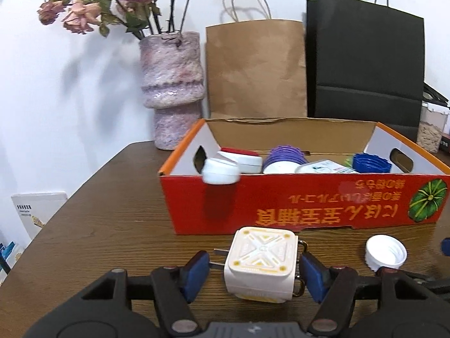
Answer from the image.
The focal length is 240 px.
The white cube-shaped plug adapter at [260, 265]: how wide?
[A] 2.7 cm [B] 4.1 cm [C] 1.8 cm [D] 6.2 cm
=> B
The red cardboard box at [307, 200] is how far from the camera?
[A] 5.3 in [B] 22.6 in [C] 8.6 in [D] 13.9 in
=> C
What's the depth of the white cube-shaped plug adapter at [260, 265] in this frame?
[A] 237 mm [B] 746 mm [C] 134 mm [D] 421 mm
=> C
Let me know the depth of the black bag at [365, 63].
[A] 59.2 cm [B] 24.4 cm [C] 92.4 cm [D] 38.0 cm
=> D
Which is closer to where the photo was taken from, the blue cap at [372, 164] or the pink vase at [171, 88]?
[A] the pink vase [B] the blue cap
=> B
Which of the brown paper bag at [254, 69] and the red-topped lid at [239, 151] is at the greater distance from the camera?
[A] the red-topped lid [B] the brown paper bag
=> B
